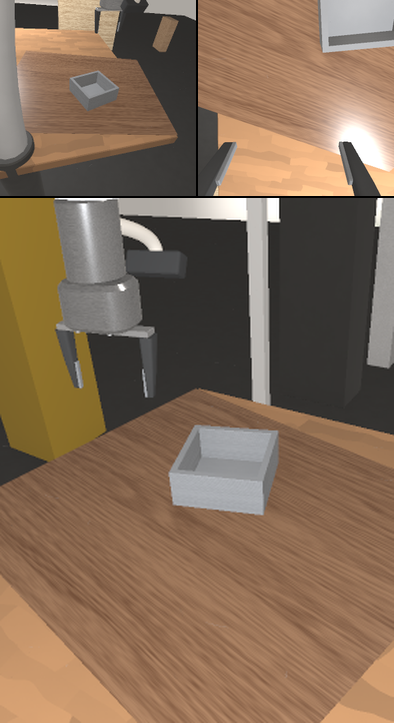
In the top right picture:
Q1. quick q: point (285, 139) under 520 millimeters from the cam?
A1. yes

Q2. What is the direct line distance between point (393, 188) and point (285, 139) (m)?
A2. Straight line: 0.313 meters.

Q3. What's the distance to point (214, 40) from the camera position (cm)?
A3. Close to 24.9 centimeters.

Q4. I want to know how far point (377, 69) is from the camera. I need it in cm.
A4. Somewhere near 26.2 centimeters.

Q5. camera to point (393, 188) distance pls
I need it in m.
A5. 0.441 meters.

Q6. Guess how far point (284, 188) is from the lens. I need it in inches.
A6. Estimated at 18.1 inches.

